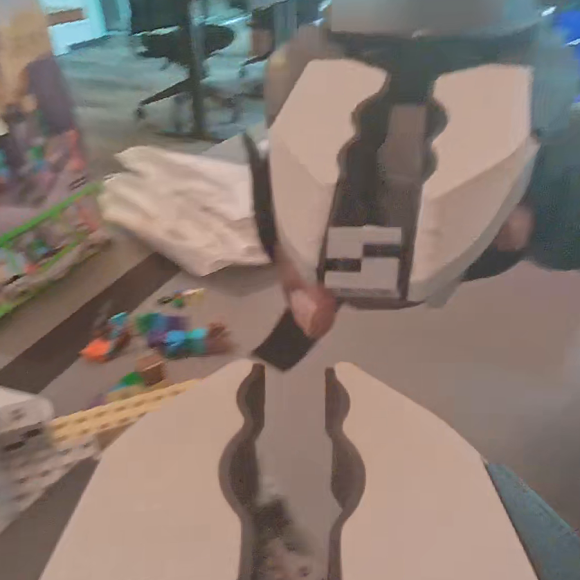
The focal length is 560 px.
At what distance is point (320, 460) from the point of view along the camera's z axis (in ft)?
1.069

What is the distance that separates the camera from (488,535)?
74 millimetres

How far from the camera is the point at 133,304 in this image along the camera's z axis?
498 mm

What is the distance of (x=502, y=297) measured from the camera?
0.492 meters
